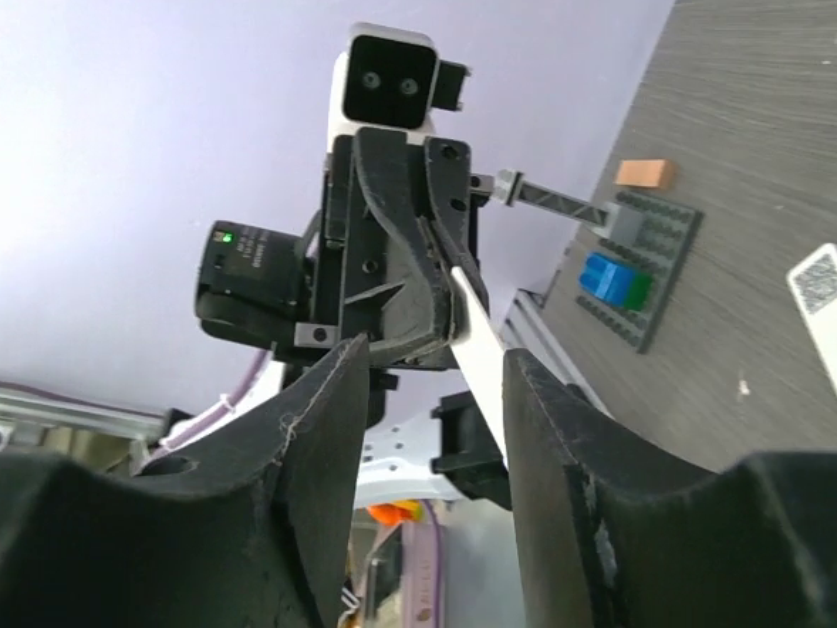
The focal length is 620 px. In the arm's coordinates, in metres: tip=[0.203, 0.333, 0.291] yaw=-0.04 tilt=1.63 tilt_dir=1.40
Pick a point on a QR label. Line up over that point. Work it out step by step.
QR label: at (820, 283)
Going straight down, the gripper lands: right of the image
Error right in the image ≈ -0.028 m
Error up in the image ≈ 0.162 m
Image right, in the arm's axes = (cos(yaw), sin(yaw)) = (cos(-0.04), sin(-0.04)) = (0.999, -0.040)
Image up, in the arm's axes = (-sin(yaw), cos(yaw)) = (0.040, 0.999)
Move = error right × image right + error up × image up = -0.028 × (0.999, -0.040) + 0.162 × (0.040, 0.999) = (-0.021, 0.163) m
Target = tip + move = (0.203, 0.333) + (-0.021, 0.163) = (0.182, 0.496) m
Length of the move = √((-0.021)² + 0.163²) = 0.164 m
Lined up already (within 0.02 m)? 0.164 ≥ 0.02, so no
